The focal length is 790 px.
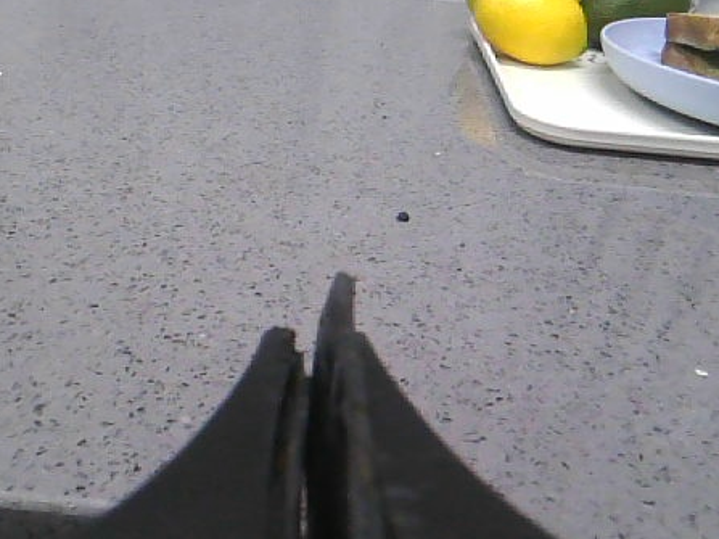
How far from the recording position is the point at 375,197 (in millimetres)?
352

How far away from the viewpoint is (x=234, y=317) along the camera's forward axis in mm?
262

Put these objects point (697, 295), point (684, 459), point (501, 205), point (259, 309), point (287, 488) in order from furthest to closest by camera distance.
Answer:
point (501, 205)
point (697, 295)
point (259, 309)
point (684, 459)
point (287, 488)

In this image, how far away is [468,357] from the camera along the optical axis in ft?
0.84

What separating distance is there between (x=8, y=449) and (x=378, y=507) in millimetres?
159

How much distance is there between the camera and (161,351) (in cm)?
24.3

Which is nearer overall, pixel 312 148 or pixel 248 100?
pixel 312 148

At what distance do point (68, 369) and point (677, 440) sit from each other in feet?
0.58

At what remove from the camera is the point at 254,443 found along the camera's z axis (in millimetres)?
86

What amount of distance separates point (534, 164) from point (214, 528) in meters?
0.36

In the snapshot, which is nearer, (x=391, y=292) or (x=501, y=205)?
(x=391, y=292)

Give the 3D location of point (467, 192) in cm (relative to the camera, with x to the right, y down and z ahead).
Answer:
(5.0, -3.6, 36.7)

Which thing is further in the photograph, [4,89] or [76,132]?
[4,89]

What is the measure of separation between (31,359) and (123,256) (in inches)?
2.47

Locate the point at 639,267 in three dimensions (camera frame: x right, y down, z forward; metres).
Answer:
(0.111, -0.001, 0.321)

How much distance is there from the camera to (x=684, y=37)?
0.50 metres

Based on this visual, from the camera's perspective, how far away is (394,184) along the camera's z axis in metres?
0.37

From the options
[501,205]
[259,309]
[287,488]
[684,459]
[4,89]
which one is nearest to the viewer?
[287,488]

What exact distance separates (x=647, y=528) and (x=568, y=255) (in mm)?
138

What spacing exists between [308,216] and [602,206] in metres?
0.14

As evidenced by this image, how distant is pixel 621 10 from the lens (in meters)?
0.58

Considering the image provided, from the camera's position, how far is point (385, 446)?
86 mm

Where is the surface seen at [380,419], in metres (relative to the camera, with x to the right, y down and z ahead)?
(0.002, 0.017, 0.093)
